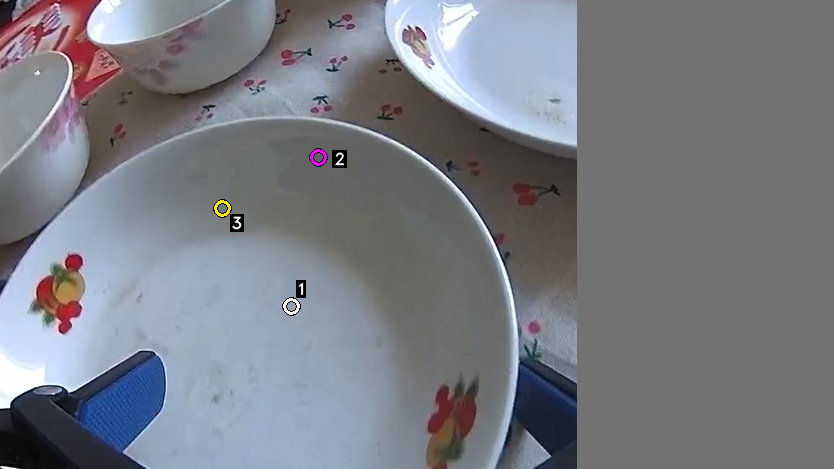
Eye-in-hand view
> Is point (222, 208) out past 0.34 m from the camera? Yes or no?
no
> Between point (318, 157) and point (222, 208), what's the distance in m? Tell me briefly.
In the real scene, point (318, 157) and point (222, 208) are separated by 0.044 m, point to point.
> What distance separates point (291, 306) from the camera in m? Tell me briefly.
The camera is separated from point (291, 306) by 0.183 m.
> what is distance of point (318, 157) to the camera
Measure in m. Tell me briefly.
Along the camera's viewing axis, point (318, 157) is 0.190 m out.
